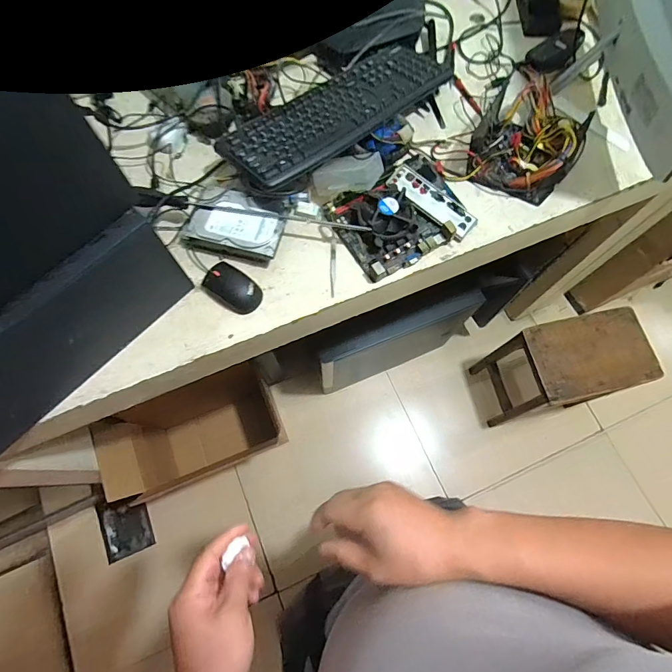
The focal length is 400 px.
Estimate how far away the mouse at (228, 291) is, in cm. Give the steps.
Edge pixels: (207, 270), (258, 307)
Physical span across the line of sight ≈ 9.9 cm
Span in the image = sqrt((258 - 207)^2 + (307 - 270)^2) = 63 px
Distance = focal length * physical span / span in the image = 400 * 9.9 / 63 = 62.9 cm
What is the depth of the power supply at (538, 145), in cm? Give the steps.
Edge pixels: (544, 76), (481, 186)
Physical span across the line of sight ≈ 22.1 cm
Span in the image = sqrt((544 - 481)^2 + (186 - 76)^2) = 127 px
Distance = focal length * physical span / span in the image = 400 * 22.1 / 127 = 69.6 cm
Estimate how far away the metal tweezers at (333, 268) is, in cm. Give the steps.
Edge pixels: (333, 239), (332, 298)
Physical span across the line of sight ≈ 9.8 cm
Span in the image = sqrt((333 - 332)^2 + (298 - 239)^2) = 59 px
Distance = focal length * physical span / span in the image = 400 * 9.8 / 59 = 66.4 cm
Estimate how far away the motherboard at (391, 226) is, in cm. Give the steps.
Edge pixels: (346, 247), (450, 189)
Physical span across the line of sight ≈ 19.9 cm
Span in the image = sqrt((450 - 346)^2 + (247 - 189)^2) = 119 px
Distance = focal length * physical span / span in the image = 400 * 19.9 / 119 = 66.9 cm
